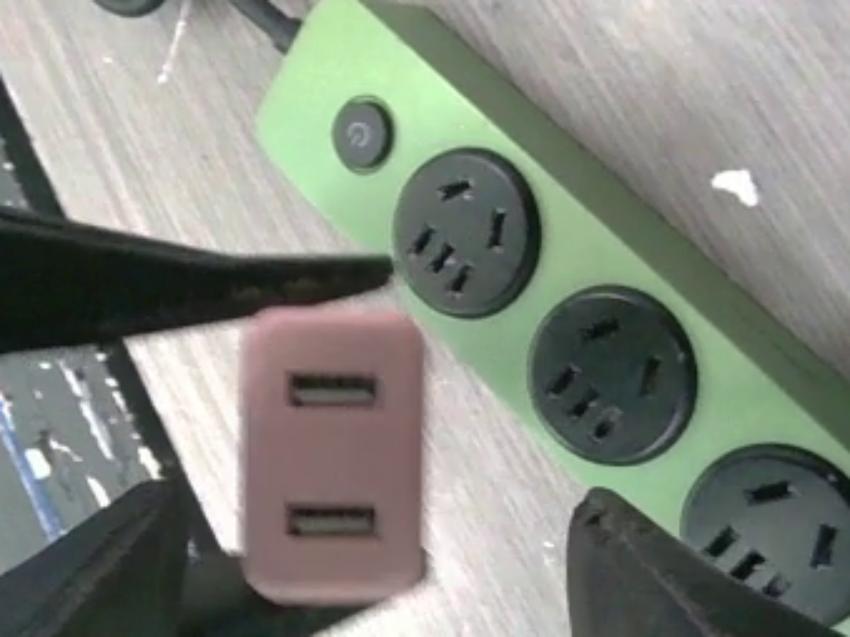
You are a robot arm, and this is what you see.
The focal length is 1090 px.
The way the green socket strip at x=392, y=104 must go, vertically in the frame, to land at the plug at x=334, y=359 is down.
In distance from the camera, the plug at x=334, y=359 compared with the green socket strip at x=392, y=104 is closer.
